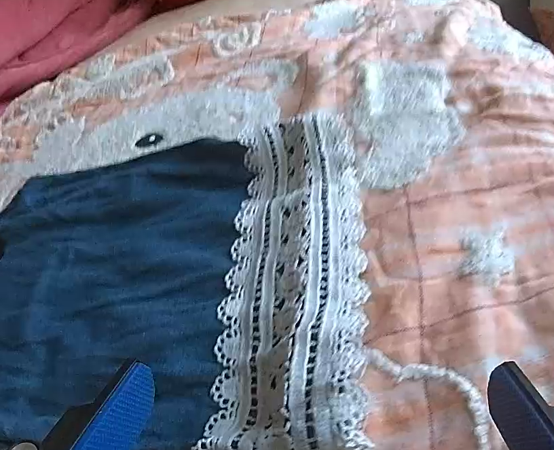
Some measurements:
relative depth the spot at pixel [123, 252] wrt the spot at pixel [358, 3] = -13.1 in.
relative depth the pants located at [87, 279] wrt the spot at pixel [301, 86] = -5.5 in.
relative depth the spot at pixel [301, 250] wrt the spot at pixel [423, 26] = -9.7 in.
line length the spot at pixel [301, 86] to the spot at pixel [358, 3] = 12.1 in.
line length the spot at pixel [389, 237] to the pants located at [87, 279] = 7.0 in.
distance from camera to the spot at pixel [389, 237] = 8.1 in.
